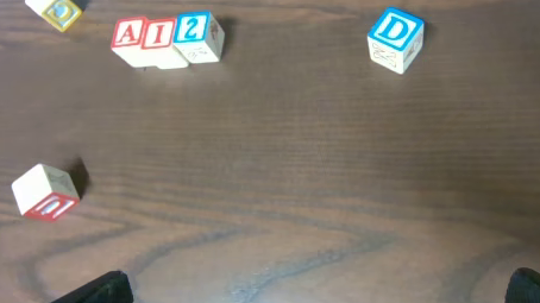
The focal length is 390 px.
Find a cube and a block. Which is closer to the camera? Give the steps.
Cube: pixel (49, 2), depth ≈ 36.3 cm
Block: pixel (395, 36), depth ≈ 27.0 cm
Depths: 27.0 < 36.3
Closer to the camera: block
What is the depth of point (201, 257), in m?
0.281
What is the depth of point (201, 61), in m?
0.334
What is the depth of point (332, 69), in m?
0.308
